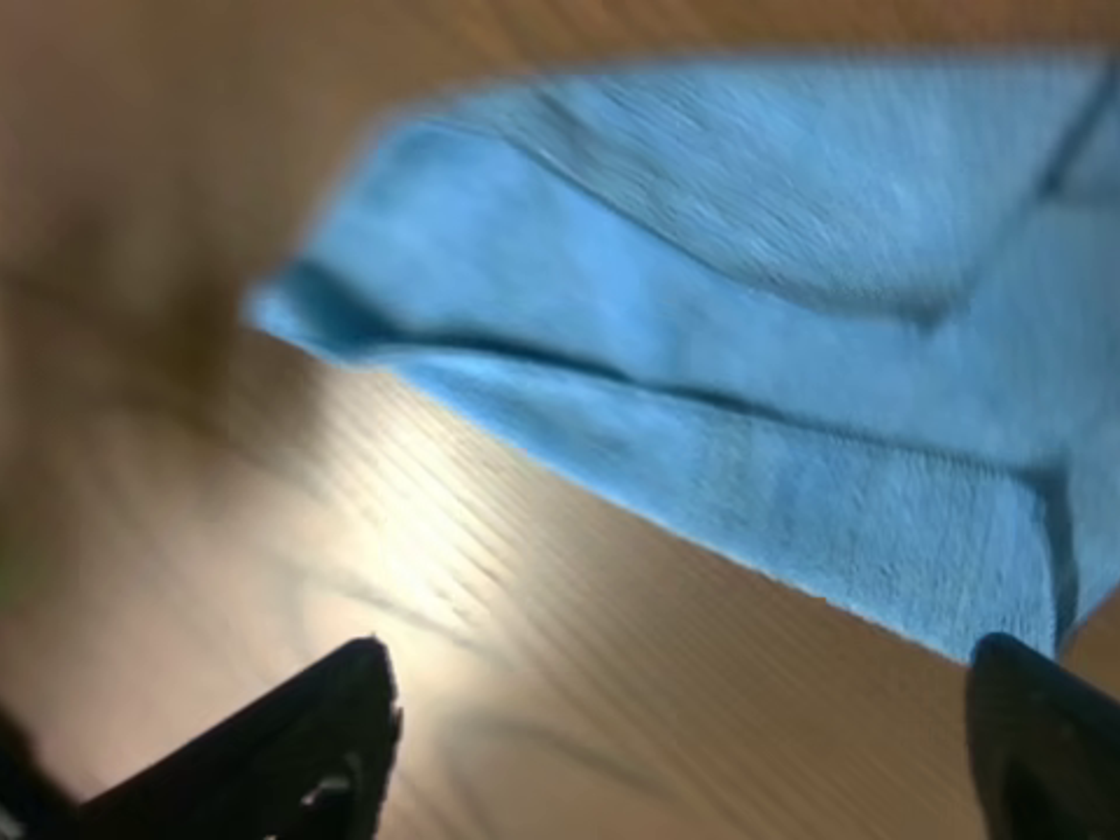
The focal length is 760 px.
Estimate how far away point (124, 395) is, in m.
0.313
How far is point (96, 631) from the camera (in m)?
0.335
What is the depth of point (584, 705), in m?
0.305
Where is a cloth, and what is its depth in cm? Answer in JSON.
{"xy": [834, 295], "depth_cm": 26.5}
